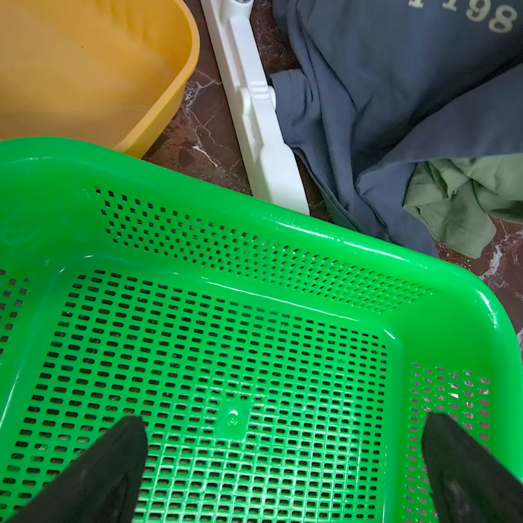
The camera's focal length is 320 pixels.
Would pulling the green basket at (71, 289) to the right bring it closer to the centre of the photo? -> yes
Reading the photo left to right like a line of English text, do you come to the yellow tray at (27, 51) before or after the photo's centre? -> before
Which way should the camera pan to bring the green basket at (71, 289) to the middle of the frame: right or left? -> left
